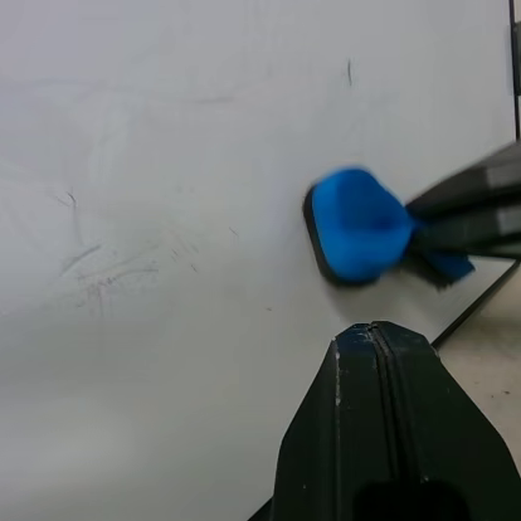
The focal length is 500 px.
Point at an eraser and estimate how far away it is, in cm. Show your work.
Location: (358, 222)
Endpoints: (317, 181), (387, 270)
Size in pixels = √((387 - 317)² + (270 - 181)²) = 113 px
Actual size ≈ 3.3 cm
Depth = focal length × actual size / size in pixels = 500 × 3.3 / 113 = 14.6 cm
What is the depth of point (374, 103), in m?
0.159
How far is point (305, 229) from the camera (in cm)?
14.3
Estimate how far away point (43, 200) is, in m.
0.094
